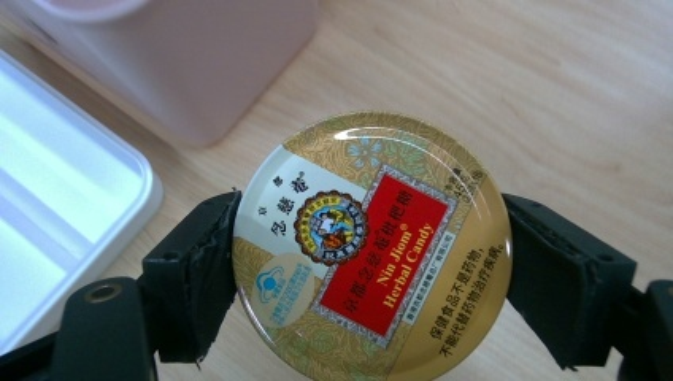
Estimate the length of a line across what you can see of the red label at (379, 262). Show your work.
True size ≈ 3.3 cm
Endpoints: (352, 319), (416, 190)
Size in pixels = sqrt((416 - 352)^2 + (319 - 190)^2) = 144 px
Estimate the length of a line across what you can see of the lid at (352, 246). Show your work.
True size ≈ 6.4 cm
Endpoints: (234, 246), (510, 246)
Size in pixels = 510 - 234 = 276 px
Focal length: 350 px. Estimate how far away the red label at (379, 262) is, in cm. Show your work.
Distance from the camera = focal length * true size / size in pixels = 350 * 3.3 / 144 = 8.0 cm
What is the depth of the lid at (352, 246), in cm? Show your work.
Distance from the camera = focal length * true size / size in pixels = 350 * 6.4 / 276 = 8.1 cm
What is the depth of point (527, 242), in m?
0.078
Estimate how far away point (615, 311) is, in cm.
6.4
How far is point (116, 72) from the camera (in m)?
0.166
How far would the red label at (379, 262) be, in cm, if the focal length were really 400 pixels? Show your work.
Distance from the camera = focal length * true size / size in pixels = 400 * 3.3 / 144 = 9.2 cm
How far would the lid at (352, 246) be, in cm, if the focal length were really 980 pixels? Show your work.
Distance from the camera = focal length * true size / size in pixels = 980 * 6.4 / 276 = 22.7 cm
